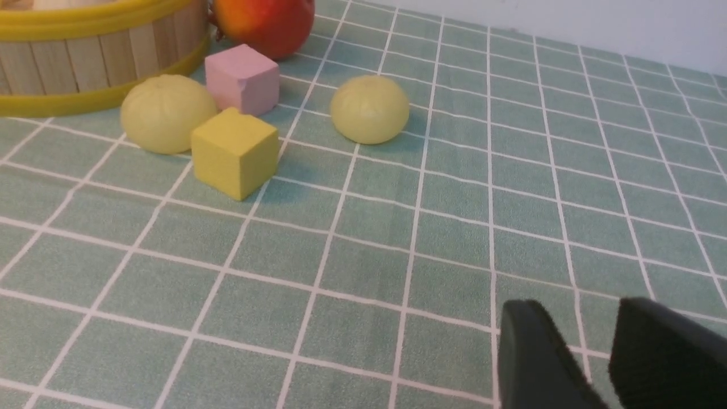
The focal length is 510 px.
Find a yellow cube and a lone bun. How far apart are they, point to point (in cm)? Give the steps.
Yellow cube: at (233, 151), depth ≈ 28.6 cm
Lone bun: at (369, 109), depth ≈ 34.5 cm
Offset across the image ≈ 8.3 cm
Depth offset = 34.5 - 28.6 = 5.9 cm
Distance = √(offset across the image² + depth offset²) = √(8.3² + 5.9²) = 10.2 cm
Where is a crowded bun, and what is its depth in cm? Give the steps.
Pixel: (163, 113)
Edge pixels: (139, 146), (191, 79)
Apparent span = √((191 - 139)² + (146 - 79)²) = 85 px
Actual span ≈ 5.4 cm
Depth = focal length · actual span / apparent span = 510 · 5.4 / 85 = 32.4 cm
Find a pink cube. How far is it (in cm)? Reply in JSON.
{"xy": [243, 78], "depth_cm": 34.2}
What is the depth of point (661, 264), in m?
0.32
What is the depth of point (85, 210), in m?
0.29
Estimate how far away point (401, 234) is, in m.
0.31
